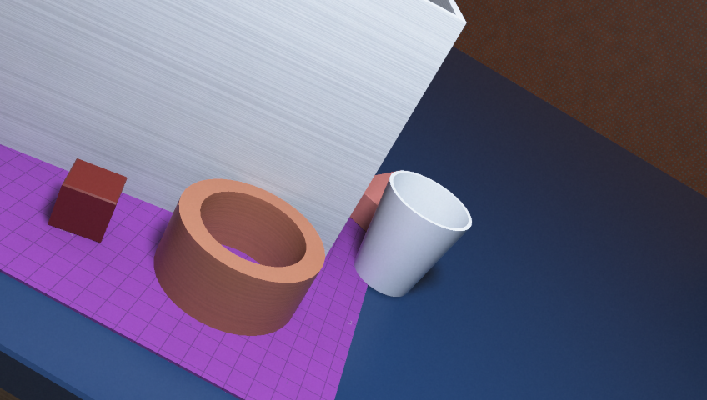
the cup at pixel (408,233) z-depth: 53.6 cm
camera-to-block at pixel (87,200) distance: 44.1 cm
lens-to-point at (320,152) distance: 50.2 cm
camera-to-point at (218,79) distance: 47.2 cm
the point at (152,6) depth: 44.6 cm
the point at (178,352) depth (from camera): 41.6 cm
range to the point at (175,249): 44.2 cm
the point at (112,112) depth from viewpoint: 48.2 cm
